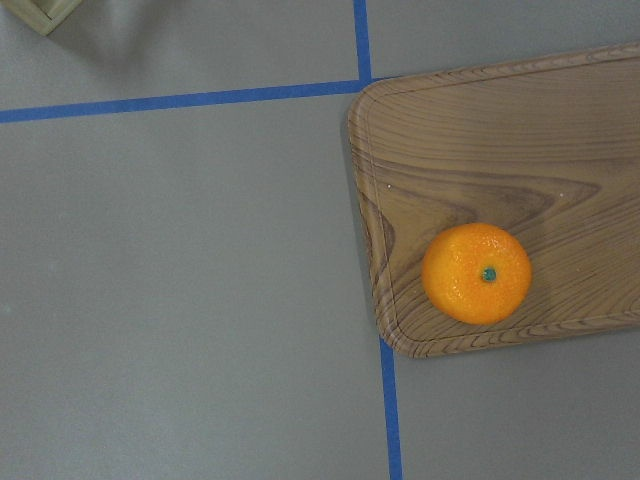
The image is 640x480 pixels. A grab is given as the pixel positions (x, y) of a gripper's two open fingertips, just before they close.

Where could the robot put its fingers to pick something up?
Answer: [[454, 331], [482, 210]]

